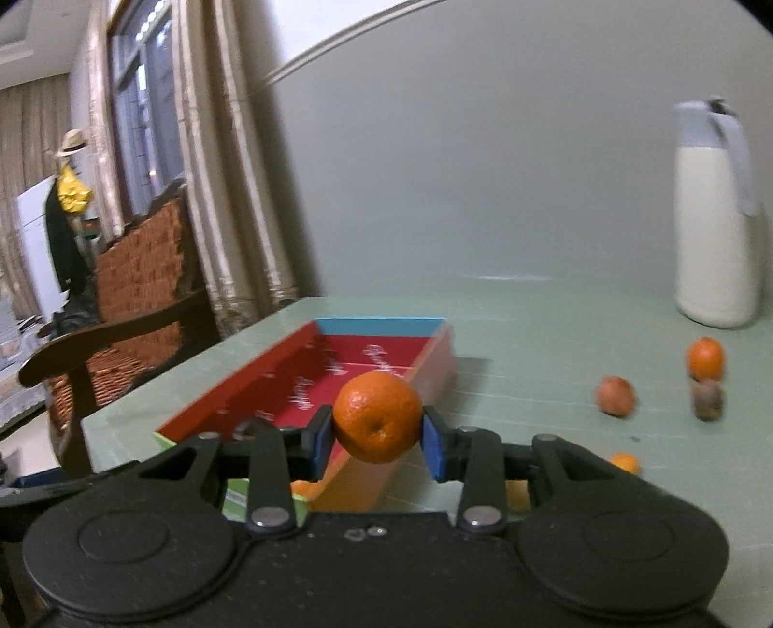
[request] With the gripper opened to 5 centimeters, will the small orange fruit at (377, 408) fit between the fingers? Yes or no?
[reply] yes
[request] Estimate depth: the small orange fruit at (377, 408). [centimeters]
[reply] The distance from the camera to the small orange fruit at (377, 408) comes out to 12.1 centimeters.
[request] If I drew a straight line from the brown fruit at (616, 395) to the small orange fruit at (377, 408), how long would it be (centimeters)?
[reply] The distance of the brown fruit at (616, 395) from the small orange fruit at (377, 408) is about 20.9 centimeters.
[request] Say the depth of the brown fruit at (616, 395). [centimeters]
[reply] The distance from the camera to the brown fruit at (616, 395) is 22.4 centimeters.
